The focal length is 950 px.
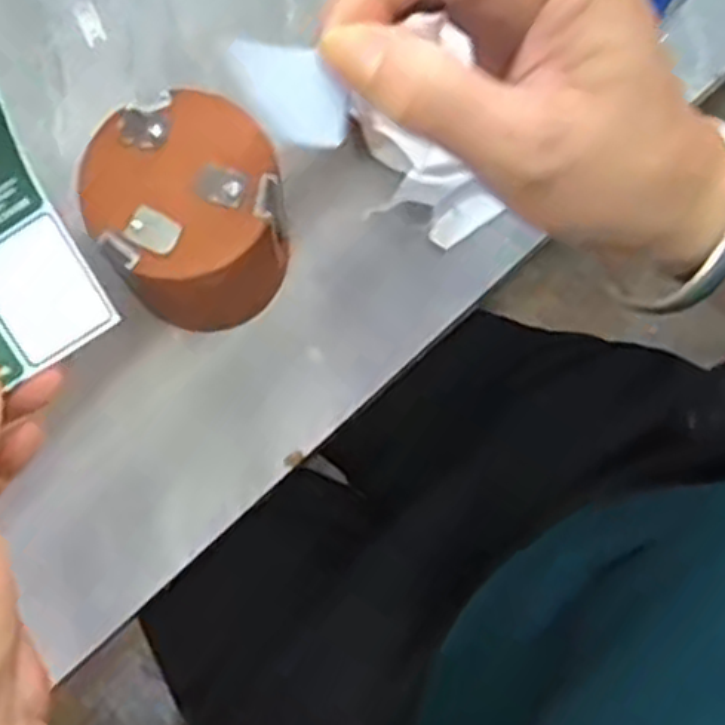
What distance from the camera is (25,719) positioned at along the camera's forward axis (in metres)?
0.27

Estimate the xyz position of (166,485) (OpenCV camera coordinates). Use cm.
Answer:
(-9.4, 5.8, 44.4)

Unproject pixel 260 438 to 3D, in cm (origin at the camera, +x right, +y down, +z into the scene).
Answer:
(-5.0, 3.6, 45.0)

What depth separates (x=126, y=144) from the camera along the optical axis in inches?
14.52

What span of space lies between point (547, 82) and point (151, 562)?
11.32 inches

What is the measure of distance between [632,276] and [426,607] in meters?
0.33

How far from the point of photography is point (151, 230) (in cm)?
36.3

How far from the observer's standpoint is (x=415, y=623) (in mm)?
568

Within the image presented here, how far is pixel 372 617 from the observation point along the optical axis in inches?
22.54

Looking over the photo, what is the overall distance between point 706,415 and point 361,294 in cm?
16.7

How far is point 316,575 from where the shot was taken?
22.66 inches

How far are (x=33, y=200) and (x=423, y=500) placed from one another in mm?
327

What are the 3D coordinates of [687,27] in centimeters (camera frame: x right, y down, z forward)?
(16.5, -17.3, 49.3)

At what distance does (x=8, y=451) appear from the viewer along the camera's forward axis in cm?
32.7

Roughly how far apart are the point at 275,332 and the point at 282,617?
0.20 m

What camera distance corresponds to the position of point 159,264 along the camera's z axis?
14.13 inches

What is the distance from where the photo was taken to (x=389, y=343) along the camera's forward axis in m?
0.46
